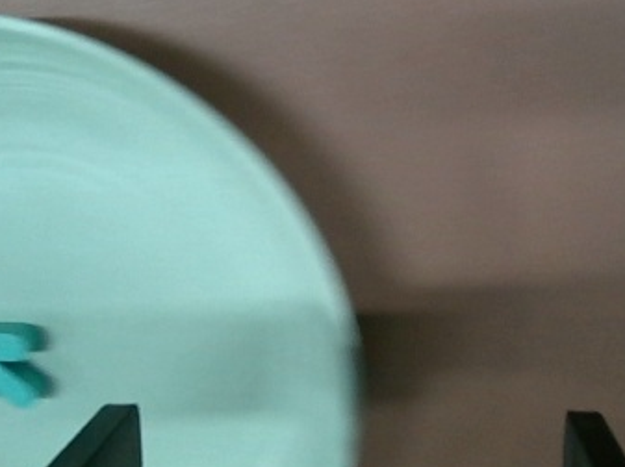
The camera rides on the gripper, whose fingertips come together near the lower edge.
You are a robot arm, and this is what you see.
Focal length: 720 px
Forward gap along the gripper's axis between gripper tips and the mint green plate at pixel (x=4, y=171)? Close to 5.0 centimetres.
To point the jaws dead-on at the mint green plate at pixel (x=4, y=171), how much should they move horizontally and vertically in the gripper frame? It's 10.5 centimetres to the left and 5.9 centimetres up.
